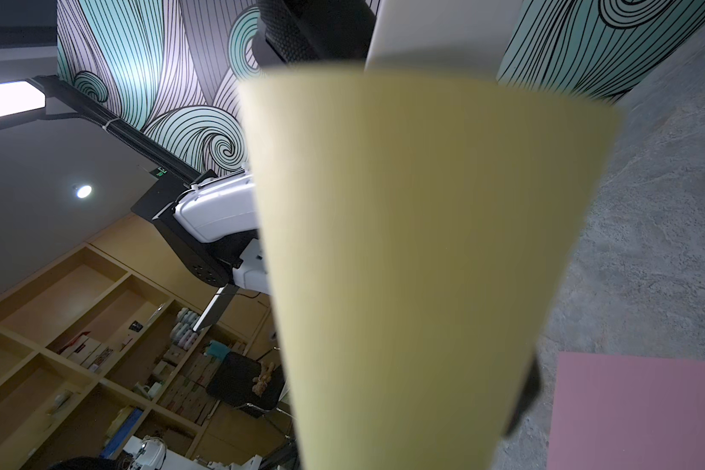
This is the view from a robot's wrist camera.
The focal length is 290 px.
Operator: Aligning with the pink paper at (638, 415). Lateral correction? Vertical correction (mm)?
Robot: 221 mm right, then 145 mm down
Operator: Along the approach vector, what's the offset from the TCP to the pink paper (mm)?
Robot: 81 mm
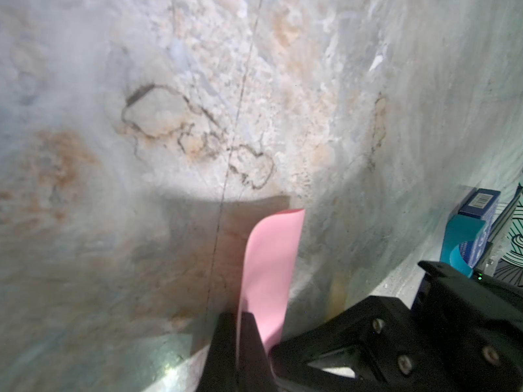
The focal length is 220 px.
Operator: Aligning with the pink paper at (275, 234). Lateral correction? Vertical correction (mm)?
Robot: 18 mm right, then 30 mm up
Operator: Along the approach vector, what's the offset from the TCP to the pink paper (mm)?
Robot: 19 mm
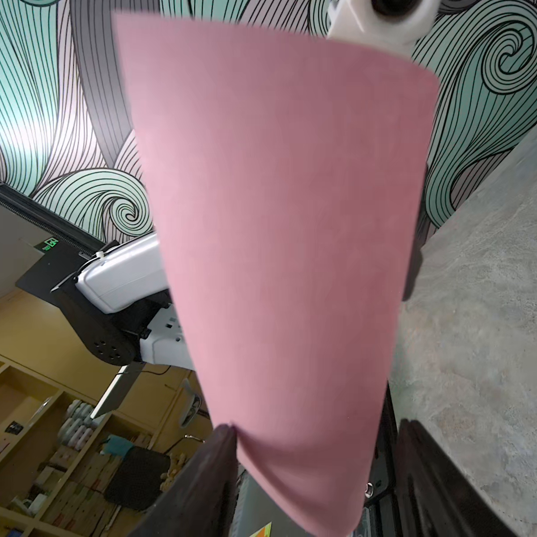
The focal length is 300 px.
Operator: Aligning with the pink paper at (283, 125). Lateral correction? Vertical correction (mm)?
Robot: 6 mm left, then 84 mm up
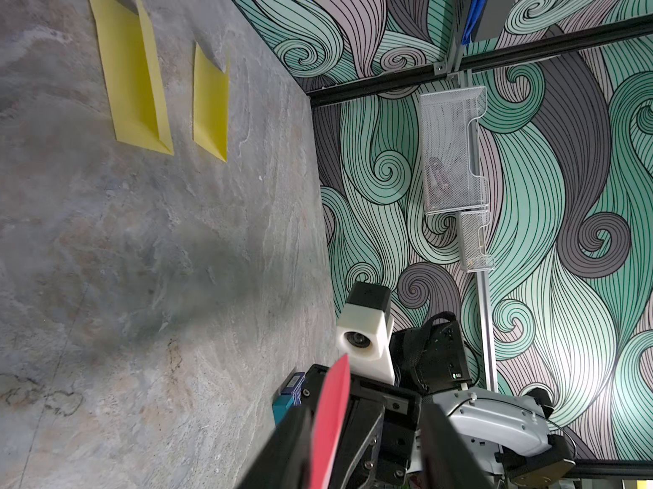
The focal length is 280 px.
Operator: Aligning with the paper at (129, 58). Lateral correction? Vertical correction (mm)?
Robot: 217 mm left, then 124 mm up
